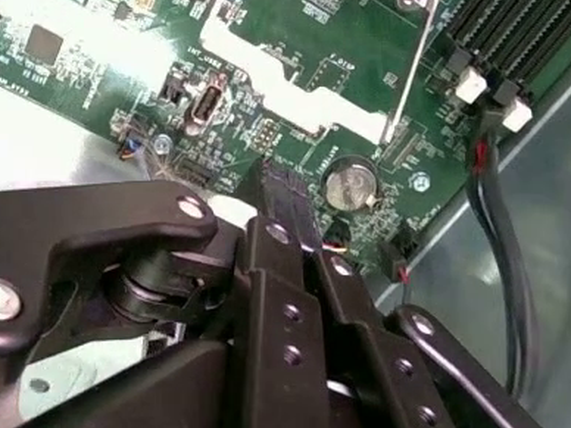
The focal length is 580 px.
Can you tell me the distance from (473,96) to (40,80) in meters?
0.147

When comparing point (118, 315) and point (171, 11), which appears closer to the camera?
point (118, 315)

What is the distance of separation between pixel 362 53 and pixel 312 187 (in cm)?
5.4

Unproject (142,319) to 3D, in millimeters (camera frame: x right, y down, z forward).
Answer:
(-27, 20, 109)

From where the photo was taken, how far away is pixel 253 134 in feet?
0.718

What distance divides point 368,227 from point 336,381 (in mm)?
146

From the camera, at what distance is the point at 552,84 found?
0.218 m

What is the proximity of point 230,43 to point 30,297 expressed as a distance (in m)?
0.101

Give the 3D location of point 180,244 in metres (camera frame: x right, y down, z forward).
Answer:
(-0.020, 0.006, 0.108)

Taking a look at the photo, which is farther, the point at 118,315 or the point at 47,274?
the point at 118,315

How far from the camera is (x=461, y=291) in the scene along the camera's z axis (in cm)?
21.4

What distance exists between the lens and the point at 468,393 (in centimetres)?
11.0

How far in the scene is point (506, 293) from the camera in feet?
0.561

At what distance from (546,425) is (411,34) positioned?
0.128 metres

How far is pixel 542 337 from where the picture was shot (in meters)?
0.173

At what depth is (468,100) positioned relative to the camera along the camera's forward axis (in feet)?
0.650

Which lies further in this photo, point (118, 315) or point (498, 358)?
point (498, 358)

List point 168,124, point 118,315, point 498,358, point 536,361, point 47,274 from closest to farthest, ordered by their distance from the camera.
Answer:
point 47,274 → point 118,315 → point 536,361 → point 498,358 → point 168,124

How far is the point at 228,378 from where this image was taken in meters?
0.082

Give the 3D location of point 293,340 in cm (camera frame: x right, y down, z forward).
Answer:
(0.1, 1.9, 8.9)

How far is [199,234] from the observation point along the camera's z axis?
111mm

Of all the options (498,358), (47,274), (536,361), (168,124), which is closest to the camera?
(47,274)

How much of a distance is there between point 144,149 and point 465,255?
124 millimetres
